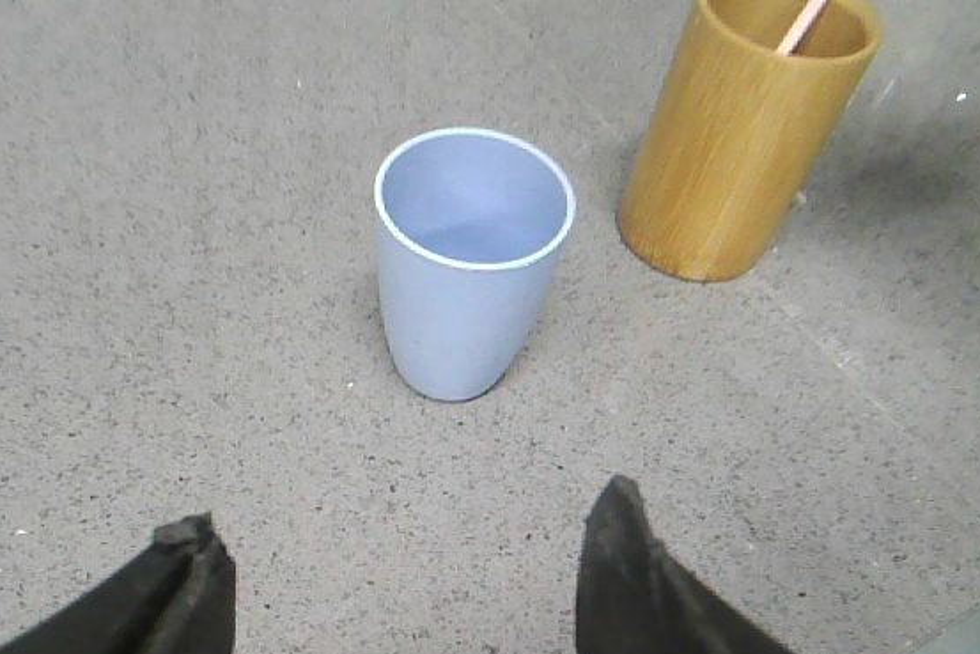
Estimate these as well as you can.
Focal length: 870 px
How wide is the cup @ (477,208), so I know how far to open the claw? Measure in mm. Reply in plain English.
70 millimeters wide.
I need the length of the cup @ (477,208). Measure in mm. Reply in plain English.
118 millimeters, roughly.
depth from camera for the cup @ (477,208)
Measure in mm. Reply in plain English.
The camera is 383 millimeters from the cup @ (477,208).
